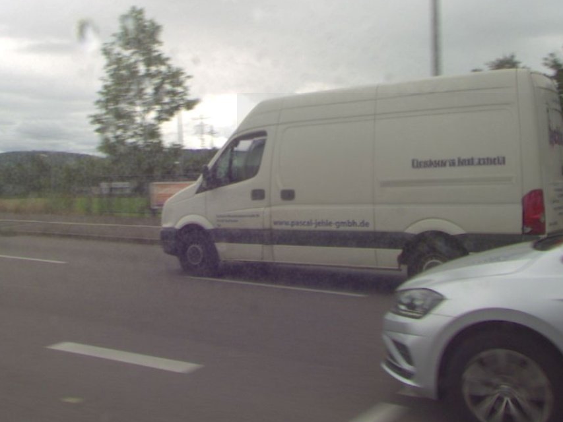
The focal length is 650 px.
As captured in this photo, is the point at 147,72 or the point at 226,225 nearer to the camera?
the point at 226,225

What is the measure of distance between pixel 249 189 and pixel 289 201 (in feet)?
2.22

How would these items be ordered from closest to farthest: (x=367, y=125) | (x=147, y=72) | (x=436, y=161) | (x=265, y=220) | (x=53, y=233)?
(x=436, y=161), (x=367, y=125), (x=265, y=220), (x=53, y=233), (x=147, y=72)

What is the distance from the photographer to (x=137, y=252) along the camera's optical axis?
1278cm

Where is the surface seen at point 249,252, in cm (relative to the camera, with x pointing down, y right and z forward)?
(57, -48, 932)

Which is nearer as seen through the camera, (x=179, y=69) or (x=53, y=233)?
(x=53, y=233)

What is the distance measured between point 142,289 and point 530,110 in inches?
205

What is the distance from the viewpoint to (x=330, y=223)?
8.60 metres

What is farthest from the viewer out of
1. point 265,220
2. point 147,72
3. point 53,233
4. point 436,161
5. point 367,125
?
point 147,72

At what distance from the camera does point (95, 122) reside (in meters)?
21.8

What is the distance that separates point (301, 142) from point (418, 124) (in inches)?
63.6

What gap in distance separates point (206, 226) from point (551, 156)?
489cm

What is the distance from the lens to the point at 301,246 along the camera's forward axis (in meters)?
8.83

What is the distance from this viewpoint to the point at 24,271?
10175mm

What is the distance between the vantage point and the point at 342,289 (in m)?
8.94

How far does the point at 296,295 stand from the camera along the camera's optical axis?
836 centimetres

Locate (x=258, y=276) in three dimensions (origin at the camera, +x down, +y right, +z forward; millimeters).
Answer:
(961, -374, 9963)

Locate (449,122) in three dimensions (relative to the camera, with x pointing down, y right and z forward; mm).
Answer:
(-1000, 1947, 7873)

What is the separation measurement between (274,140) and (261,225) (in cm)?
153

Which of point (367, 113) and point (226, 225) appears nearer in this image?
point (367, 113)

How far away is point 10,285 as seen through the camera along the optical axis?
8914 millimetres

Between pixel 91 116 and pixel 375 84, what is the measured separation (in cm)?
1542

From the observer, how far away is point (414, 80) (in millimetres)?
8204
